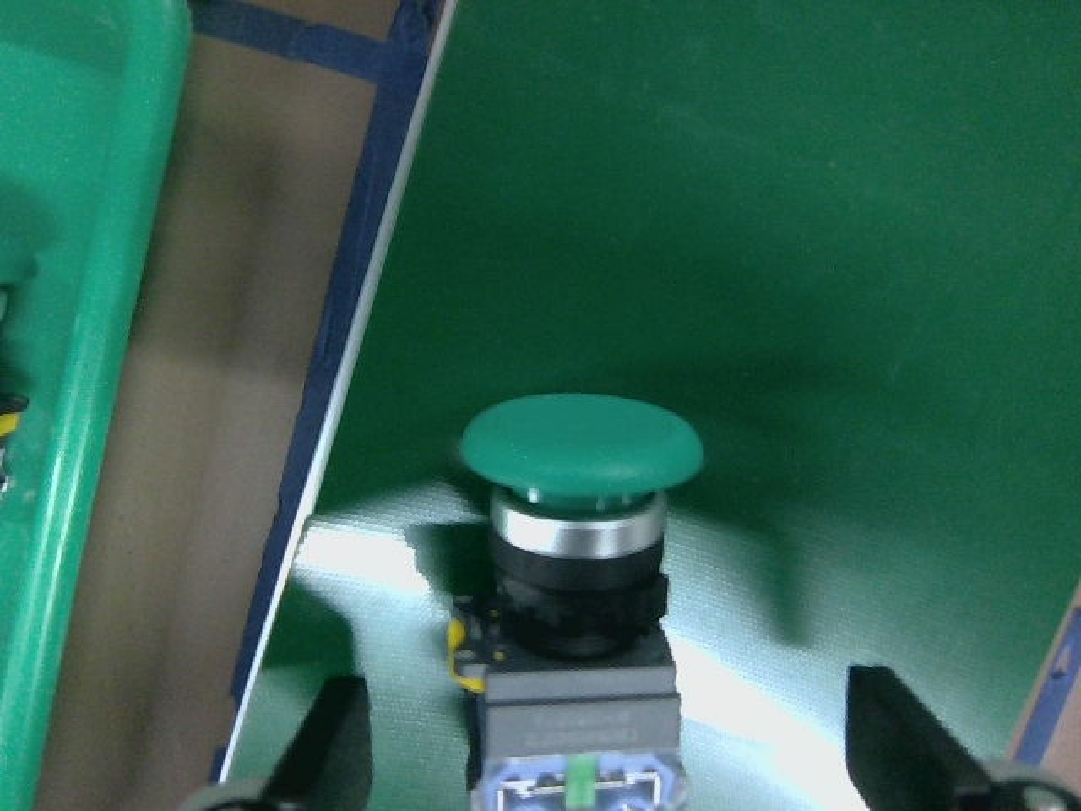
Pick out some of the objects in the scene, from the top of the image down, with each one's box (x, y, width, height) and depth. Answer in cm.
green plastic tray: [0, 0, 189, 809], 18.8 cm
green mat: [318, 0, 763, 811], 14.3 cm
green push button switch: [461, 394, 242, 116], 12.7 cm

